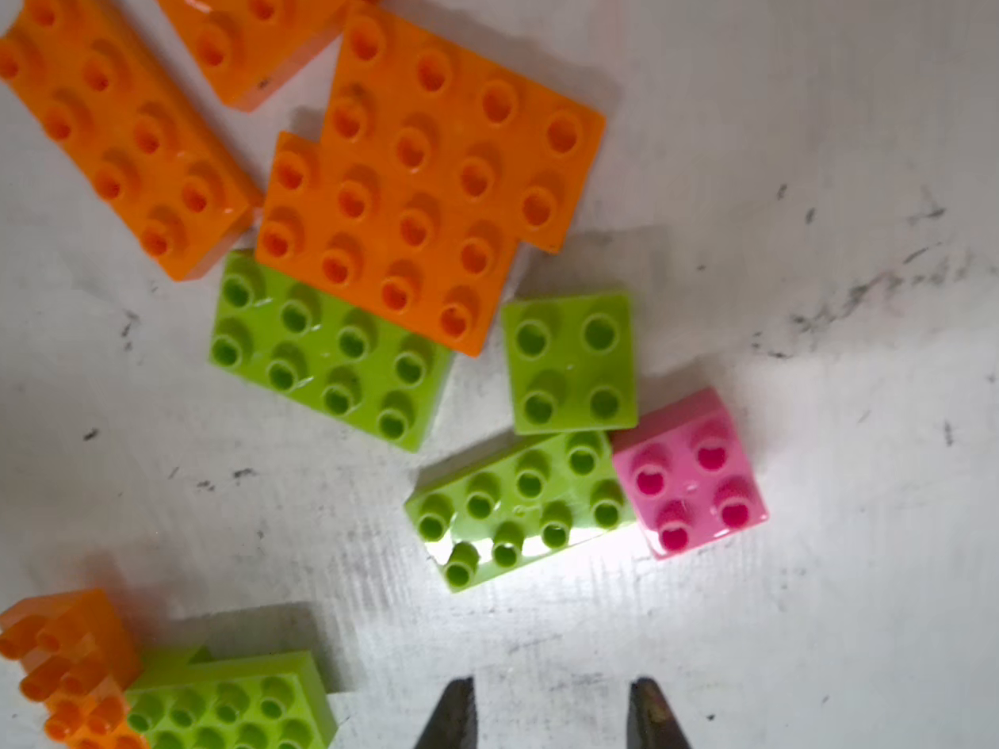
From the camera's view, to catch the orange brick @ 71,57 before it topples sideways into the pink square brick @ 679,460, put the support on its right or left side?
Right
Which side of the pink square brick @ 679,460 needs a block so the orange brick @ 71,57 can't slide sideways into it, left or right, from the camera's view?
Left
